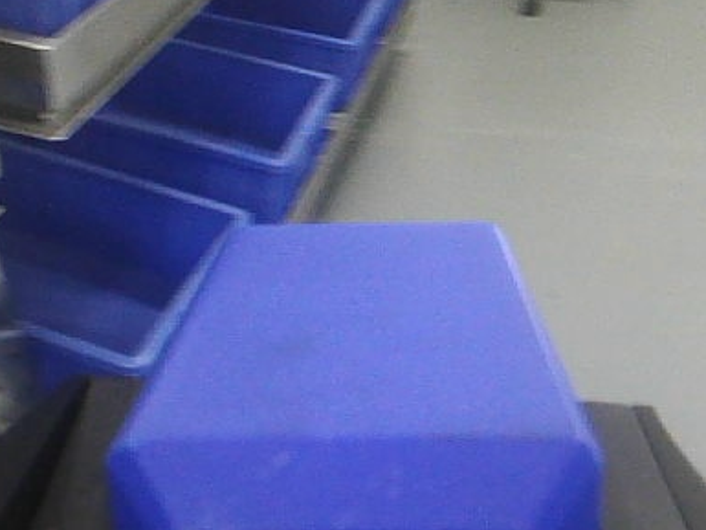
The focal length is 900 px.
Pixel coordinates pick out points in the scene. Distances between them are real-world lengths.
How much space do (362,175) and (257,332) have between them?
2068mm

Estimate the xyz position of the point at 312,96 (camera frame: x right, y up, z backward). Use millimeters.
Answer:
(-76, 319, -1716)

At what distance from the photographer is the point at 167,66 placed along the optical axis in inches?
69.73

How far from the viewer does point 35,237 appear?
1457mm

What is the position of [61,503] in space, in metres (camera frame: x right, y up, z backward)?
(-0.029, -0.024, -0.092)

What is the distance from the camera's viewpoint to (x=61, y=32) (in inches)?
31.85

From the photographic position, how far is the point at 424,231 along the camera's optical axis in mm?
130

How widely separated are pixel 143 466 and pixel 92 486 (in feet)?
0.061

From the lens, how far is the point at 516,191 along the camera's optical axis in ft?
6.774

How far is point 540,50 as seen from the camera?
2.720 meters

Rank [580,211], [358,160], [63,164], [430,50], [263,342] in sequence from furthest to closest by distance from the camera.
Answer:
[430,50] → [358,160] → [580,211] → [63,164] → [263,342]

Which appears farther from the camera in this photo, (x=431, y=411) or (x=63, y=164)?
(x=63, y=164)

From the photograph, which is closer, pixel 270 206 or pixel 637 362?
pixel 270 206

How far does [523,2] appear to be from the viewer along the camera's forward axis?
10.007 feet

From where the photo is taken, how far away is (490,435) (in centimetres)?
8.1

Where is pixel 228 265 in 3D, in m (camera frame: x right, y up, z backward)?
(-0.017, 0.000, -0.122)

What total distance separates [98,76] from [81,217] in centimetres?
56.4

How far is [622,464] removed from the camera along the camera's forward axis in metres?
0.099

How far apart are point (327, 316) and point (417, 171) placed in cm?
207.7

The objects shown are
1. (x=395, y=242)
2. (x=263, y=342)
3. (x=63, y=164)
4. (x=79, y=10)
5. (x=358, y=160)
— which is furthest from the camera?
(x=358, y=160)

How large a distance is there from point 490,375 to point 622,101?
97.10 inches

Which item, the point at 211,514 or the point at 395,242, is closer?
the point at 211,514

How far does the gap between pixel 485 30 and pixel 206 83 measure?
53.40 inches
